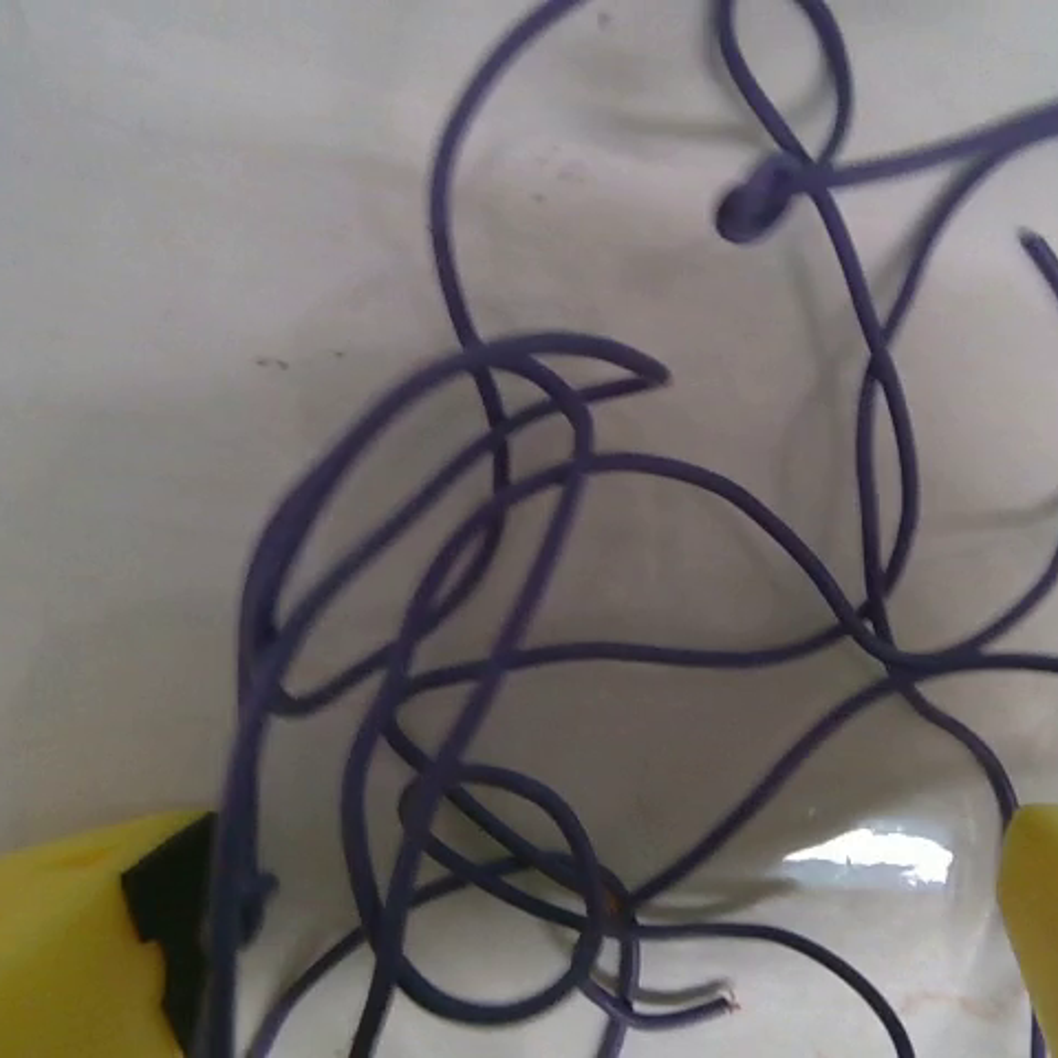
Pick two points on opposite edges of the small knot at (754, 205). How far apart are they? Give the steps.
Physical span ≈ 1.1 cm
Opposite edges: (724, 236), (797, 163)
Span in the image = √((797 - 724)² + (236 - 163)²) = 103 px
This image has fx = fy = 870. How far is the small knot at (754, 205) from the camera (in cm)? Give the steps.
Depth = focal length · physical span / span in the image = 870 · 1.1 / 103 = 9.3 cm
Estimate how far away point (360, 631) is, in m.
0.090
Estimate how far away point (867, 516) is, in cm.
9.9
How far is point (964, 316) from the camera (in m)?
0.097
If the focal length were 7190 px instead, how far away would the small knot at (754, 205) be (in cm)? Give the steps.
Depth = focal length · physical span / span in the image = 7190 · 1.1 / 103 = 76.8 cm
